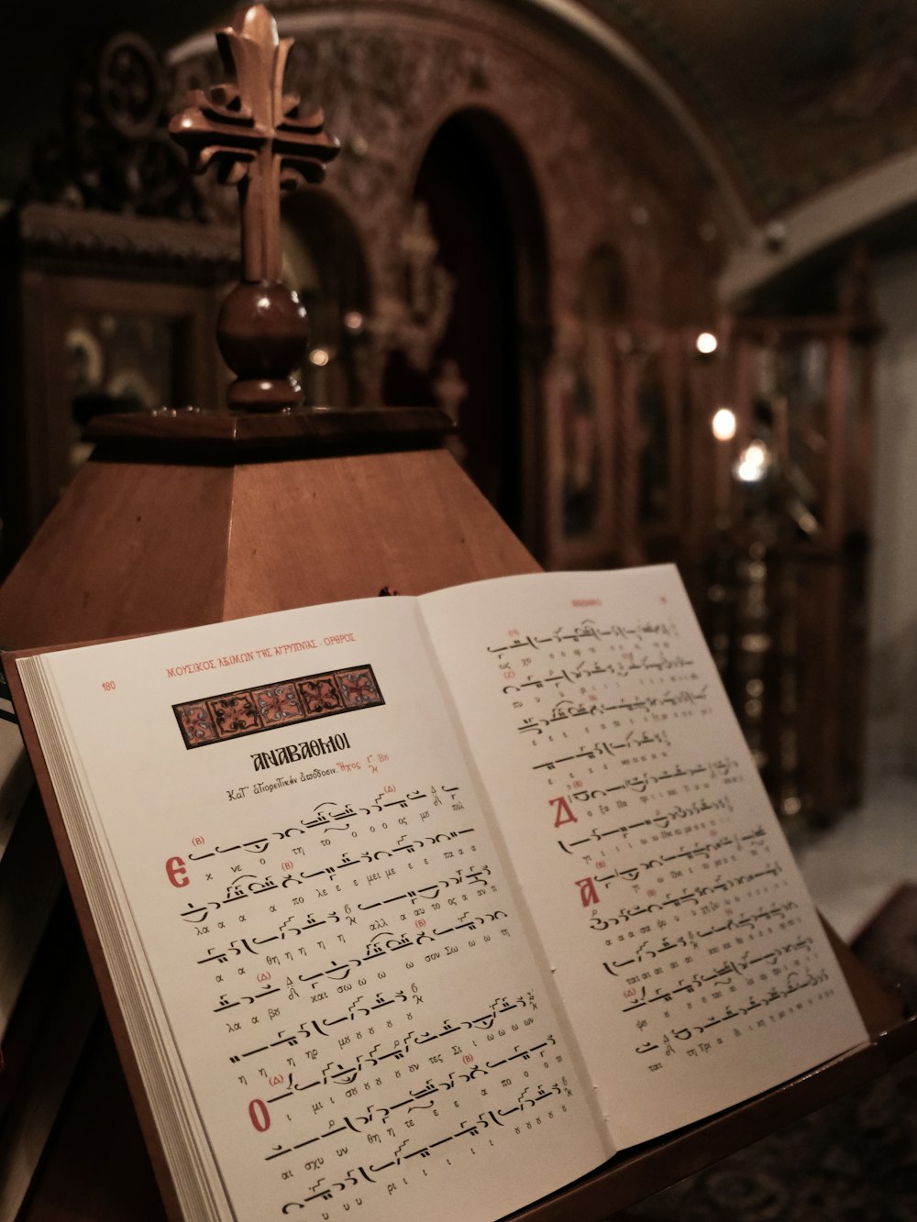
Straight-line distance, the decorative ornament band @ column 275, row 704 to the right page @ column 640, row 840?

About 8.5 in.

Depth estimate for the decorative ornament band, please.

About 38.9 in.

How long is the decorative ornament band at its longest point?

About 3.9 in.

